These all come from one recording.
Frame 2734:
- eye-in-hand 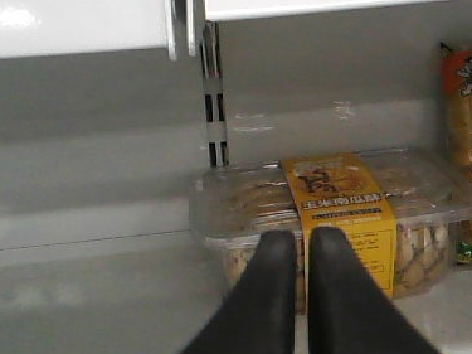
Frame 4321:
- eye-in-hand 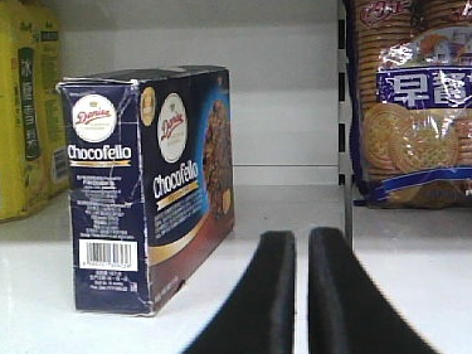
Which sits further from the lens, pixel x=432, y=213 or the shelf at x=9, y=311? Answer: Pixel x=432, y=213 is farther.
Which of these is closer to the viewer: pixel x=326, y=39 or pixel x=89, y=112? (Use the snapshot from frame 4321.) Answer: Pixel x=89, y=112, I think.
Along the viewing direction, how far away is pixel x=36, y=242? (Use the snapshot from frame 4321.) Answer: 0.467m.
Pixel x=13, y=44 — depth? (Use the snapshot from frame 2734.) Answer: 0.228m.
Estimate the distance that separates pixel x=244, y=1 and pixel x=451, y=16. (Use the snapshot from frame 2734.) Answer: My estimate is 0.418m.
